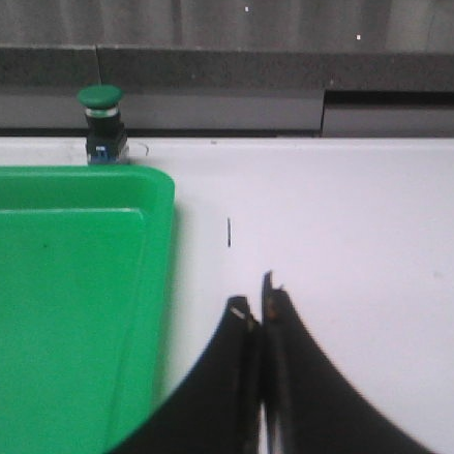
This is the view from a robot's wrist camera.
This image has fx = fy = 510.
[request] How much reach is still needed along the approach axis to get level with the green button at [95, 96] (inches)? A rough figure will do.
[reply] 13 inches
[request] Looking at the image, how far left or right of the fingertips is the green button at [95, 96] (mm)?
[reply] left: 137 millimeters
